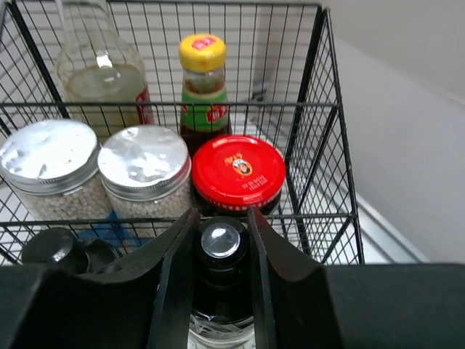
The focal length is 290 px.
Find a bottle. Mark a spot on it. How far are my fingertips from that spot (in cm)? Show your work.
Where the fingertips would meet: at (223, 213), depth ~ 14.9 cm
Bottle: at (202, 51), depth ~ 19.3 cm
Forward = object depth - fingertip depth = 19.3 - 14.9 = 4.4 cm
Right of the fingertips ~ -1.6 cm
Down from the fingertips ~ -10.4 cm
Total distance = sqrt(forward**2 + right**2 + down**2) = sqrt(4.4**2 + (-1.6)**2 + (-10.4)**2) = 11.4 cm
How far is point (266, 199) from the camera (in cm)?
18.9
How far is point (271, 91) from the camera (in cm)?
58.8
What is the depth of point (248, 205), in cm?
18.5
